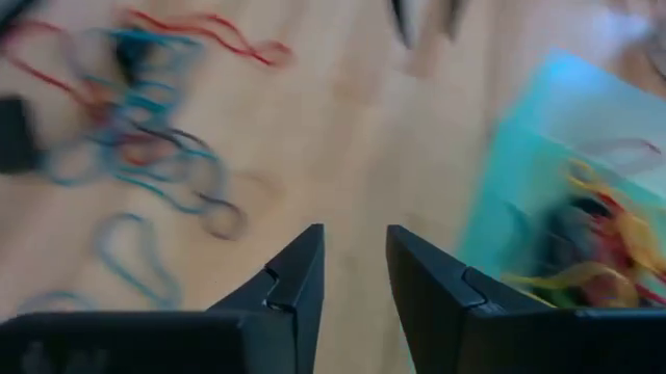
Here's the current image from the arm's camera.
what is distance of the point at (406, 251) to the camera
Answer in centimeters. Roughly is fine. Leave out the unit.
9
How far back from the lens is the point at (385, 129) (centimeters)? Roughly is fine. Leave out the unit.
27
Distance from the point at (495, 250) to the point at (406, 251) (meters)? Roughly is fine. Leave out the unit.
0.18
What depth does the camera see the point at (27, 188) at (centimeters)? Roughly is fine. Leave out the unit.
21
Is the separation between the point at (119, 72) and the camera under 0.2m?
no
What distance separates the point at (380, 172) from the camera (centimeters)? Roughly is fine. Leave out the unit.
25
